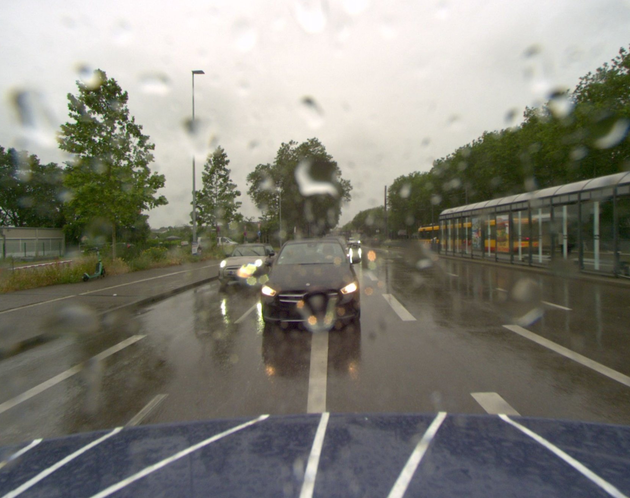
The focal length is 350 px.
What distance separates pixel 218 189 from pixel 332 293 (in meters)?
24.1

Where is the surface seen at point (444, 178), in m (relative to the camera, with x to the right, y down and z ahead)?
(24.67, -13.32, 64.07)

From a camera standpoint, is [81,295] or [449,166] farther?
[449,166]

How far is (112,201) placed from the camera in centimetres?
1605

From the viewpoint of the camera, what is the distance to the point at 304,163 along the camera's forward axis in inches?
2164

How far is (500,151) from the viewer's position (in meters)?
48.4

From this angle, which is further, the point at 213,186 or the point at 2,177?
the point at 2,177

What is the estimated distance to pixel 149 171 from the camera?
16.6m

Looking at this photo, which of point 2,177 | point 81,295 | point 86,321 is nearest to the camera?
point 86,321

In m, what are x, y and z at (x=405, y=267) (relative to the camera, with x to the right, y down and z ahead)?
(4.68, 0.93, 17.52)

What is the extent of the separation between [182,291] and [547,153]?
132 ft

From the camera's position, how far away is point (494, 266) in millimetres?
15487

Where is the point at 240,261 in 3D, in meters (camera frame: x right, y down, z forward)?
(-2.62, 0.45, 12.38)

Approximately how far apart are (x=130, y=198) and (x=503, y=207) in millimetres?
16723

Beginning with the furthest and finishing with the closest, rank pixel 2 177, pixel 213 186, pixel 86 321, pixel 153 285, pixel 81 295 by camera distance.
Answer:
pixel 2 177 > pixel 213 186 > pixel 153 285 > pixel 81 295 > pixel 86 321

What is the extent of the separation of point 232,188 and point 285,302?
79.6 ft

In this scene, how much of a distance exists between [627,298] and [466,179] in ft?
175

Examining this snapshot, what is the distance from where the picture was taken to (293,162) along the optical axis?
54756 mm

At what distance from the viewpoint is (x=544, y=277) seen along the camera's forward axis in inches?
468

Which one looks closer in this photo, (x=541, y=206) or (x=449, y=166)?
(x=541, y=206)

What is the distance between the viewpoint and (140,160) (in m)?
15.9

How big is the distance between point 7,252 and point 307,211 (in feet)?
141

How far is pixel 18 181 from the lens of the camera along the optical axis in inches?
2098
